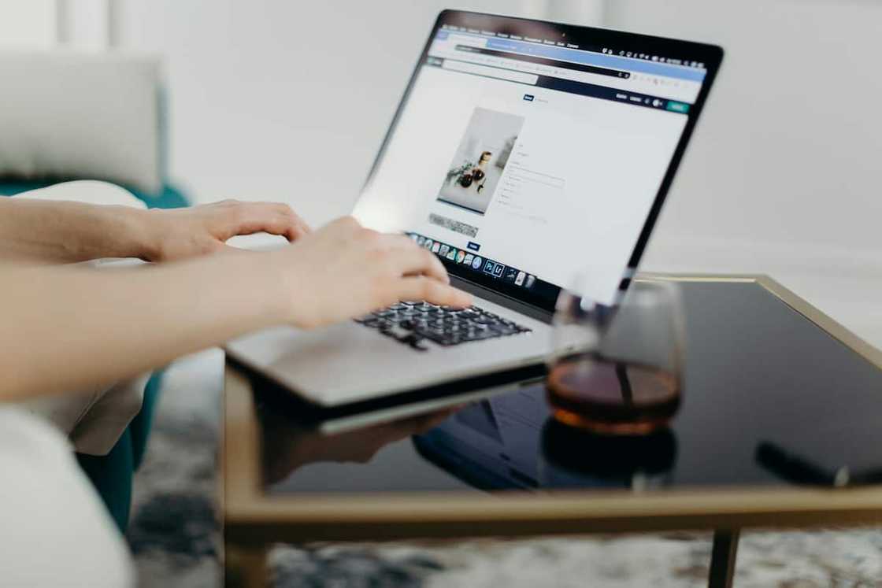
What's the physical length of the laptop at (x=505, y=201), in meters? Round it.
0.40
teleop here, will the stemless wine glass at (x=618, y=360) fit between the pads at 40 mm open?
no
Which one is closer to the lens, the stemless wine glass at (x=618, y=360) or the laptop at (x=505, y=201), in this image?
stemless wine glass
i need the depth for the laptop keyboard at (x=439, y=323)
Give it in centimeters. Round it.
111
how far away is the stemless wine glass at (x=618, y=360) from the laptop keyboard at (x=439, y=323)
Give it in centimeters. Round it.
20
